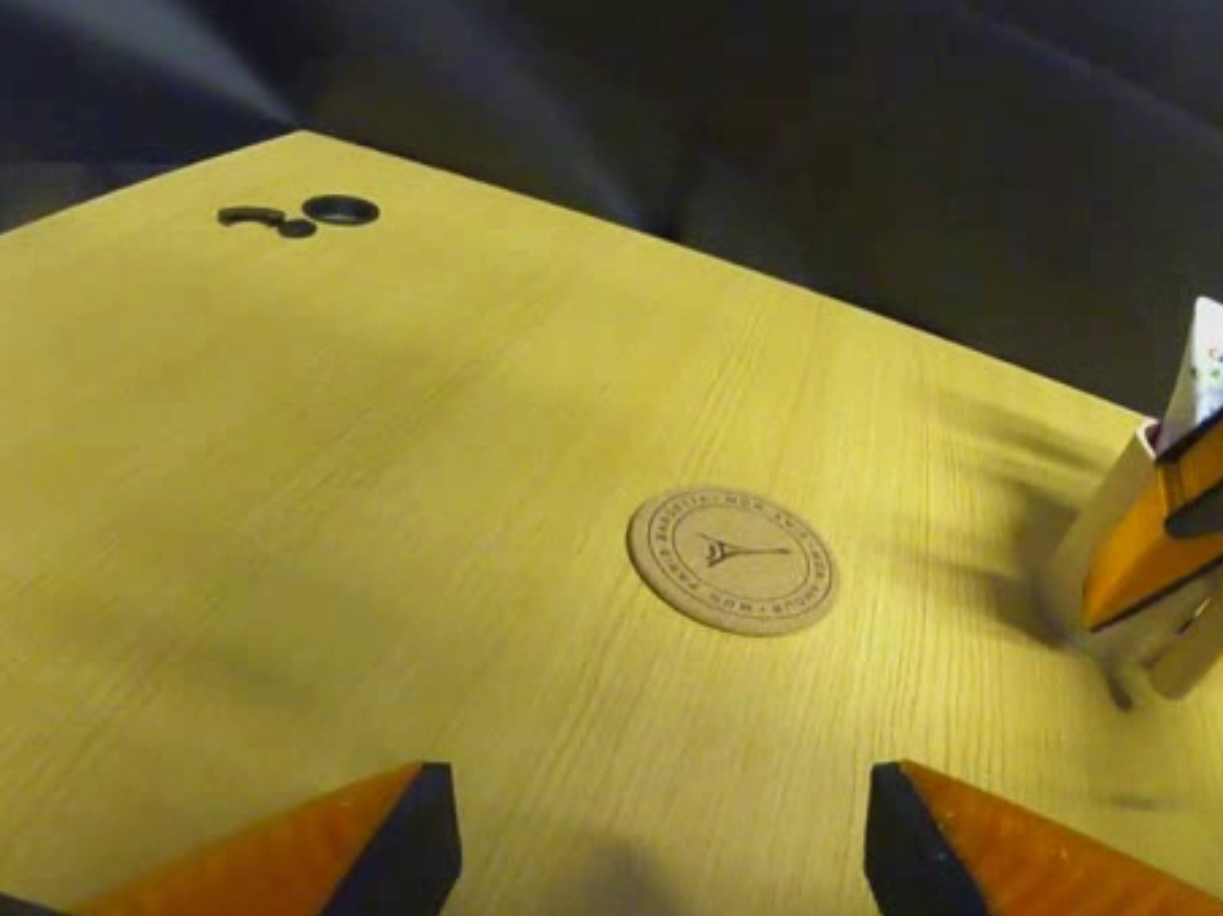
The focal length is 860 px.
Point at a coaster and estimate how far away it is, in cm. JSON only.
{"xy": [730, 563], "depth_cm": 33.0}
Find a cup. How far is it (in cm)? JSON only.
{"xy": [1081, 552], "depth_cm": 34.1}
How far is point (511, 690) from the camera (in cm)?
25.0
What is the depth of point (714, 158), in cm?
56.6
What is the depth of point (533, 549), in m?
0.310
